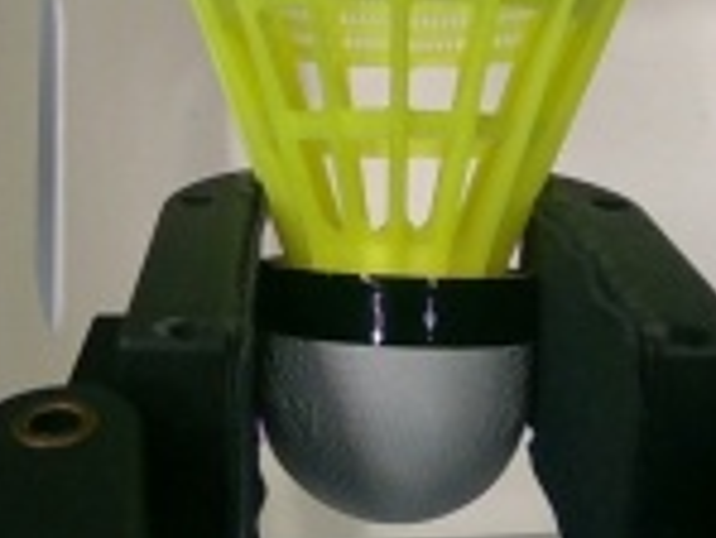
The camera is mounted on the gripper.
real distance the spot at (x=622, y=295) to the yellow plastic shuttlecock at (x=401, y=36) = 3 centimetres
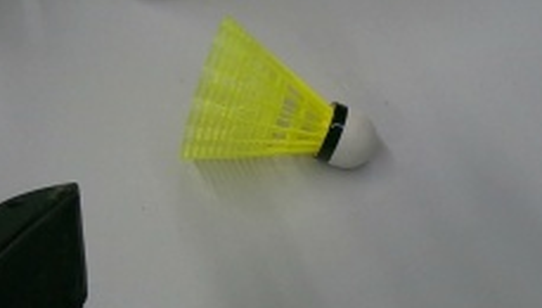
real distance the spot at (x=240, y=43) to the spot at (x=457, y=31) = 14 centimetres
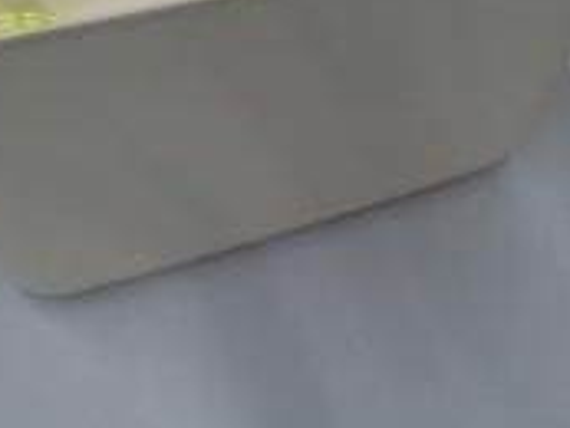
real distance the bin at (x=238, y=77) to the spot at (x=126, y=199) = 6 centimetres
